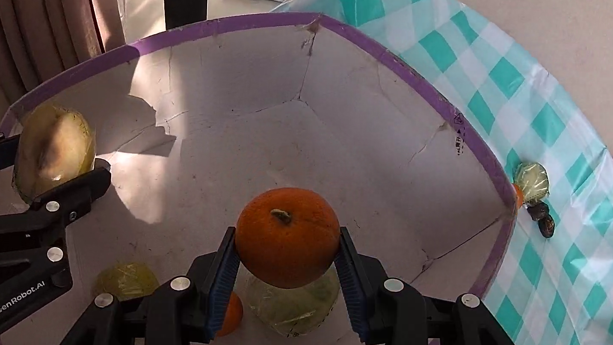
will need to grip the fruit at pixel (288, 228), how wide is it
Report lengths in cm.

4.2 cm.

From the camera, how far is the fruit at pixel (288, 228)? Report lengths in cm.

9.6 cm.

